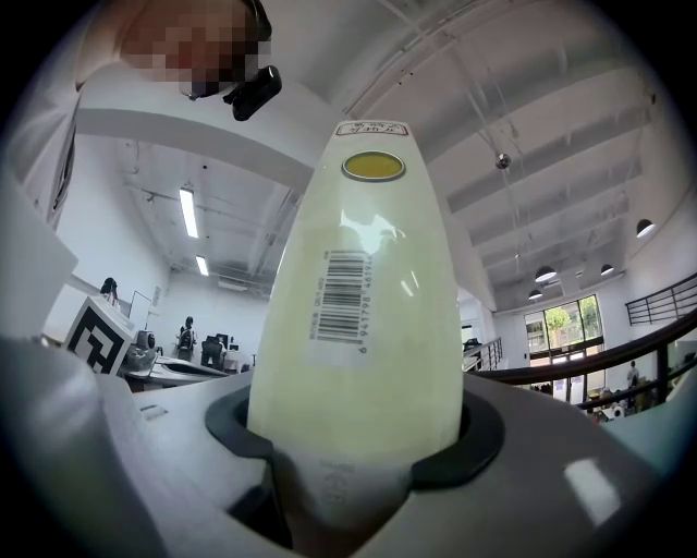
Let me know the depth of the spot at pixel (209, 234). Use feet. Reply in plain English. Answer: The camera sees the spot at pixel (209, 234) at a depth of 10.3 ft.
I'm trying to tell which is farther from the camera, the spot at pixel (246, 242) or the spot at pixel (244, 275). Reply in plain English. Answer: Of the spot at pixel (246, 242) and the spot at pixel (244, 275), the one sitting further away is the spot at pixel (244, 275).
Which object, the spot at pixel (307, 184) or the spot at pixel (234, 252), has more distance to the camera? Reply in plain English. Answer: Out of the spot at pixel (307, 184) and the spot at pixel (234, 252), the one further from the camera is the spot at pixel (234, 252).
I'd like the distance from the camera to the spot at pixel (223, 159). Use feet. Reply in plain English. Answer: The spot at pixel (223, 159) has a depth from the camera of 2.2 ft.
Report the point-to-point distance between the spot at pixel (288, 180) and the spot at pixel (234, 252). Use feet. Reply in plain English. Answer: The spot at pixel (288, 180) and the spot at pixel (234, 252) are 13.4 ft apart.
